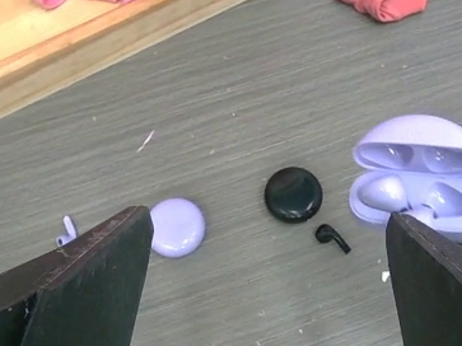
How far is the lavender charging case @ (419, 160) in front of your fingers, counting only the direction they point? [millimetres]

32 millimetres

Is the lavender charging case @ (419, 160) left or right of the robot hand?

right

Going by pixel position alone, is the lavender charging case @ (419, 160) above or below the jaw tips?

above

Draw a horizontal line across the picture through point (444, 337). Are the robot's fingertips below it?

no

